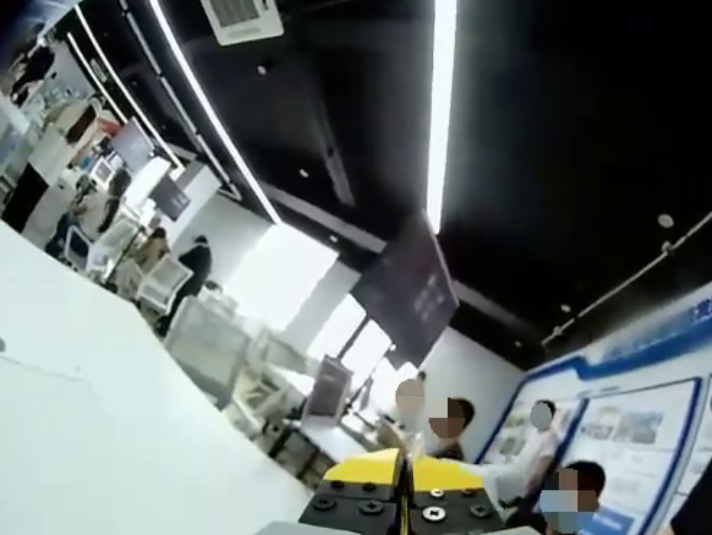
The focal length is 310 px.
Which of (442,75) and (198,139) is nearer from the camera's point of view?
(442,75)

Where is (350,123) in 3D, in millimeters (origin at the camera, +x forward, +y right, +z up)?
(2621, -96, 1335)

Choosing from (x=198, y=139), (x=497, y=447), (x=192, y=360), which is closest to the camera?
(x=192, y=360)

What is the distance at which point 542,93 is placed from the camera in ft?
4.387

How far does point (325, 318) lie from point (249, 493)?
4.540 metres

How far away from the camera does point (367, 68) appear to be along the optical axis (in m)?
1.981

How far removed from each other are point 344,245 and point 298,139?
2.227m

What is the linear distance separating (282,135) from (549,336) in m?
4.062

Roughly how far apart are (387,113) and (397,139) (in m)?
0.273

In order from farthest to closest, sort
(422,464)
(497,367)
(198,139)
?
(198,139) > (497,367) > (422,464)

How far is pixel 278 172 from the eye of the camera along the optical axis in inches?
167.22

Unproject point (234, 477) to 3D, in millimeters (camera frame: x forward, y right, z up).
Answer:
(500, -280, -424)

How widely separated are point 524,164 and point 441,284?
138.1 centimetres

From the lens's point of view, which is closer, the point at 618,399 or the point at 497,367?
the point at 618,399

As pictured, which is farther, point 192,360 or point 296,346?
point 296,346

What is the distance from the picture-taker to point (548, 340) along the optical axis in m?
3.175

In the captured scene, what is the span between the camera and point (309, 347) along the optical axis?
4761mm

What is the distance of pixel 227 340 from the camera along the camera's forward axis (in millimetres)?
1497

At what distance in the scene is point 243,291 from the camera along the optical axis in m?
5.338

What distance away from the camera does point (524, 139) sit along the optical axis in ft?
5.556

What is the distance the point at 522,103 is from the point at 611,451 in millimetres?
2231

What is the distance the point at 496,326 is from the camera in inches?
148.99

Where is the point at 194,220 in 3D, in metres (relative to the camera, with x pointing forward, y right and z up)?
(6.150, -3.654, 1.149)
